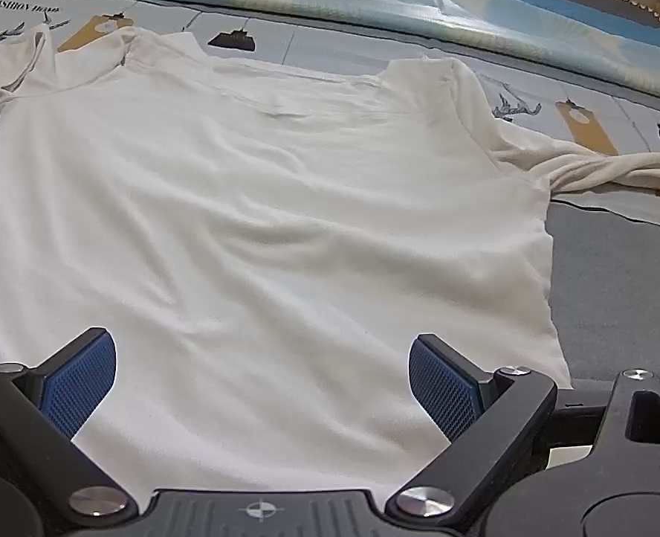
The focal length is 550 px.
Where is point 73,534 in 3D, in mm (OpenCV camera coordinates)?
(-27, 30, 51)

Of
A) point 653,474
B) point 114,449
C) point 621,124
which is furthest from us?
point 621,124

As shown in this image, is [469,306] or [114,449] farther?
[469,306]

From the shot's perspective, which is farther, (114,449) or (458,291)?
(458,291)

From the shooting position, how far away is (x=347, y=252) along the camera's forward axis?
385mm

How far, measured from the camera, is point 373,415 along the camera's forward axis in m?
0.300

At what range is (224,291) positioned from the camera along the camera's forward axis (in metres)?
0.344

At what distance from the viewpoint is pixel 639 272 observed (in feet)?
1.439

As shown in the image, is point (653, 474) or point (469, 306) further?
point (469, 306)

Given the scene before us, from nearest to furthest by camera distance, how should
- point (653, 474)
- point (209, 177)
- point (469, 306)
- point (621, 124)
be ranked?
1. point (653, 474)
2. point (469, 306)
3. point (209, 177)
4. point (621, 124)

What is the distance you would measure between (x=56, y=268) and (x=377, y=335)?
0.209m

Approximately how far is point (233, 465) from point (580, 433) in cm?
21.0

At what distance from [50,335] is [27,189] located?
0.144m

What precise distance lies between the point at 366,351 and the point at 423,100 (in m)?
0.340

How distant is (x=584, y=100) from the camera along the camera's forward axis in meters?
0.696

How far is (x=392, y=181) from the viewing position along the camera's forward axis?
0.462 m

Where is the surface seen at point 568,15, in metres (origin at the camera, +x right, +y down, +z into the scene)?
(0.530, -0.523, 1.031)

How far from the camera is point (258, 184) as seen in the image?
0.426 meters

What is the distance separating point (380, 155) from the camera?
48.6 centimetres

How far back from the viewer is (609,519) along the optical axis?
0.055 metres

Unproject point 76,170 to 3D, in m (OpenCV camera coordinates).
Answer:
(-0.197, -0.074, 0.396)

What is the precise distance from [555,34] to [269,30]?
0.542m

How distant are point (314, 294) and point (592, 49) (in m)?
0.799
